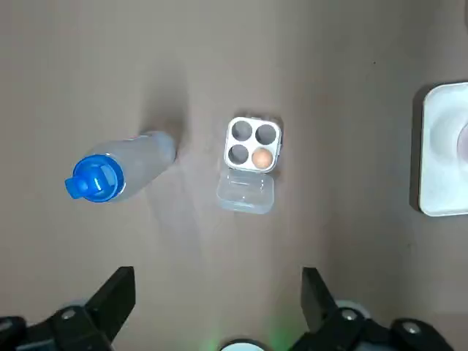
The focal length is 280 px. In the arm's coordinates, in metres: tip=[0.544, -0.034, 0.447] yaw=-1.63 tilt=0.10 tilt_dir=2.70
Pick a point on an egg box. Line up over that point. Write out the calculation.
Egg box: at (252, 144)
Going straight down, the gripper lands at: (242, 158)
Gap right in the image ≈ 0.021 m
Gap up in the image ≈ 0.030 m
Image right, in the arm's axes = (cos(yaw), sin(yaw)) = (cos(-1.63), sin(-1.63)) = (-0.059, -0.998)
Image up, in the arm's axes = (-sin(yaw), cos(yaw)) = (0.998, -0.059)
Move = gap right · image right + gap up · image up = 0.021 · (-0.059, -0.998) + 0.030 · (0.998, -0.059) = (0.029, -0.023) m
Target = tip + move = (0.544, -0.034) + (0.029, -0.023) = (0.573, -0.057) m
Length of the move = √(0.029² + (-0.023)²) = 0.037 m
Lined up to begin with (within 0.02 m)? 0.037 ≥ 0.02, so no
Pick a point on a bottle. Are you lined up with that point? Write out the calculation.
Bottle: at (116, 169)
Going straight down, the gripper lands at: (242, 158)
Gap right in the image ≈ -0.158 m
Gap up in the image ≈ 0.019 m (as if seen from straight overhead; perspective puts the point's pixel below the landing spot)
Image right, in the arm's axes = (cos(yaw), sin(yaw)) = (cos(-1.63), sin(-1.63)) = (-0.059, -0.998)
Image up, in the arm's axes = (-sin(yaw), cos(yaw)) = (0.998, -0.059)
Move = gap right · image right + gap up · image up = -0.158 · (-0.059, -0.998) + 0.019 · (0.998, -0.059) = (0.028, 0.157) m
Target = tip + move = (0.544, -0.034) + (0.028, 0.157) = (0.572, 0.123) m
Length of the move = √(0.028² + 0.157²) = 0.159 m
Lined up (within 0.02 m)? 0.159 ≥ 0.02, so no
